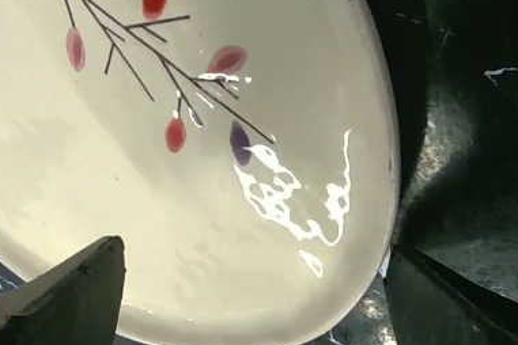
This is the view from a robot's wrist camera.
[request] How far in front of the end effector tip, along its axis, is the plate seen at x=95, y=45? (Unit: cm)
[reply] 4.0
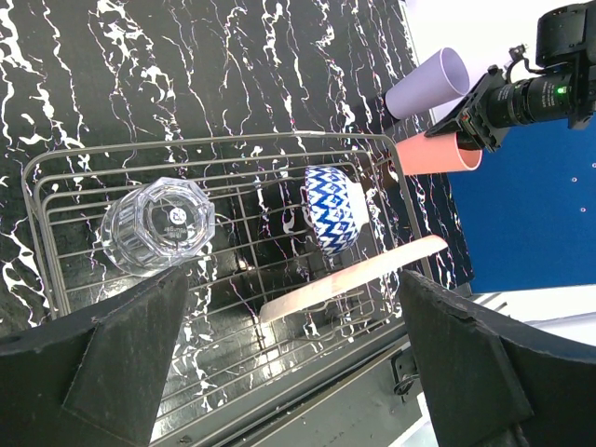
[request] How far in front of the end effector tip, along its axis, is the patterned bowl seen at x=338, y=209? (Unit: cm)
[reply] 18.6
